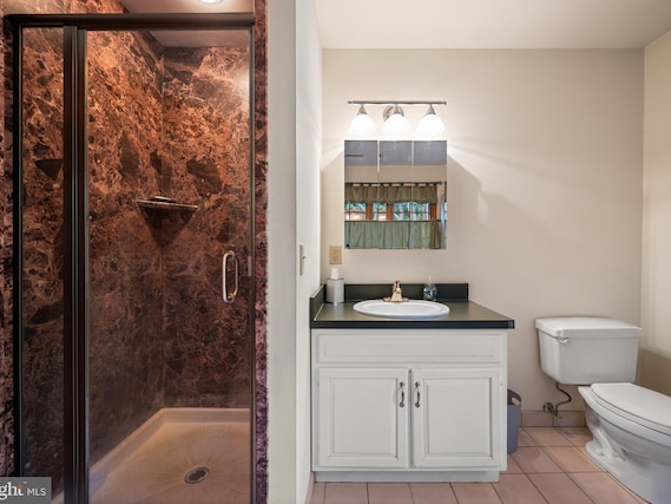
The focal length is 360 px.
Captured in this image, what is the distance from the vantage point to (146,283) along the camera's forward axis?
175cm

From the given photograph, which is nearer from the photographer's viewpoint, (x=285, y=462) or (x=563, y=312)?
(x=285, y=462)

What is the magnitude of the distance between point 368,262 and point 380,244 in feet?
0.48

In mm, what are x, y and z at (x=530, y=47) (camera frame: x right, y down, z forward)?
(1222, -1279, 2210)

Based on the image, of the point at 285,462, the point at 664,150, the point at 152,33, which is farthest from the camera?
the point at 664,150

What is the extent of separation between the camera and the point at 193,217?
5.58ft

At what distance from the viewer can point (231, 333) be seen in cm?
165

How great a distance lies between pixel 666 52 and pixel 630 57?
0.18 meters

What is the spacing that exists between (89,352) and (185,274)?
490 mm

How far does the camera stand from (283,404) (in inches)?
51.9

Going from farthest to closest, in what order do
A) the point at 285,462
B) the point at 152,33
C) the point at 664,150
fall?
the point at 664,150, the point at 152,33, the point at 285,462

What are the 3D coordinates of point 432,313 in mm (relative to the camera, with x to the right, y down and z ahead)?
(486, 307, 1778)

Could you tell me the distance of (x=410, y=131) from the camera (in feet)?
7.39

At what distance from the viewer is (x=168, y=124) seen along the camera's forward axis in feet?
5.68

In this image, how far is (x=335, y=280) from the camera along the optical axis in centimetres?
209

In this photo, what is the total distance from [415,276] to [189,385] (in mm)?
1403

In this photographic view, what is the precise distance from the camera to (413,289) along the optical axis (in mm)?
2235

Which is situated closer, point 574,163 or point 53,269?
point 53,269

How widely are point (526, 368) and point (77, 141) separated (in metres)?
2.68

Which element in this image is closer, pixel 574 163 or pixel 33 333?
pixel 33 333

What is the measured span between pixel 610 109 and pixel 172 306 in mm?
2817

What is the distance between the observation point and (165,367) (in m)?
1.75

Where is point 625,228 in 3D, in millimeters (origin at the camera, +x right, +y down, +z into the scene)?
(1844, -150, 2219)
